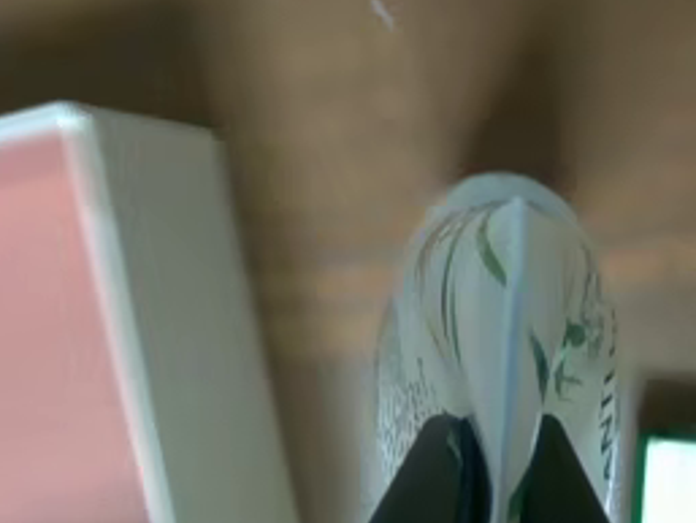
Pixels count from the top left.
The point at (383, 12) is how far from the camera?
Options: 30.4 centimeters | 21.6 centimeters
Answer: 30.4 centimeters
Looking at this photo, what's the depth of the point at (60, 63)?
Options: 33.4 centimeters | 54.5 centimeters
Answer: 33.4 centimeters
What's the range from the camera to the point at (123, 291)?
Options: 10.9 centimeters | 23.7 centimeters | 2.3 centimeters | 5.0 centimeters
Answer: 23.7 centimeters
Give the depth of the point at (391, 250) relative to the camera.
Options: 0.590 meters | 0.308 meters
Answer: 0.308 meters
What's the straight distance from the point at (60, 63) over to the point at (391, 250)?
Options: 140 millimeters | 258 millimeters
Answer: 140 millimeters
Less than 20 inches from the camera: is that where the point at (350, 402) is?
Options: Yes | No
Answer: Yes
